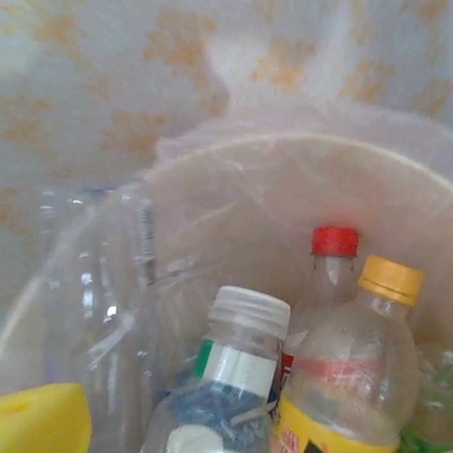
A gripper closing on the white cap seen at 242,307 needs an opening of about 1.7 cm.
The range from the camera to the large bottle seen at 348,393 is 23.4 cm.
From where the picture was taken, the white cap seen at 242,307 is about 24.2 cm away.
The length of the white cap seen at 242,307 is about 3.9 cm.
